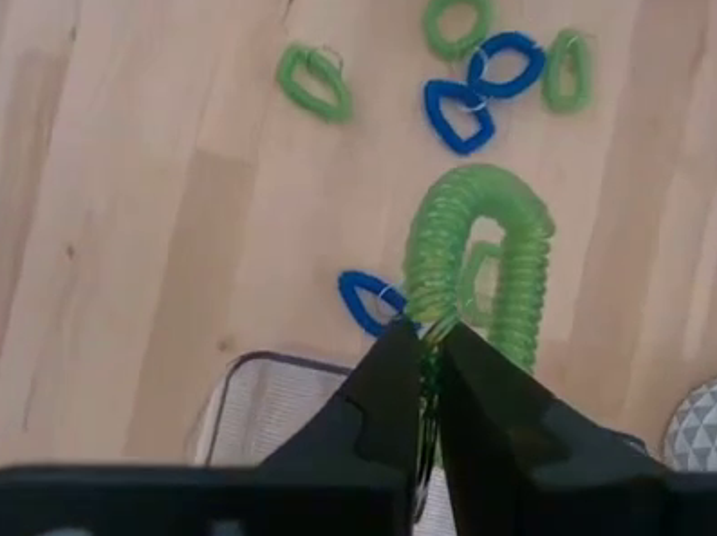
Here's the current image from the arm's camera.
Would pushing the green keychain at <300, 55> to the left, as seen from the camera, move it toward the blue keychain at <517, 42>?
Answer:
No
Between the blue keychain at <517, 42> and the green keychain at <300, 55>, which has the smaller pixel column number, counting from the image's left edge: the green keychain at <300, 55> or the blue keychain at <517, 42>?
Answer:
The green keychain
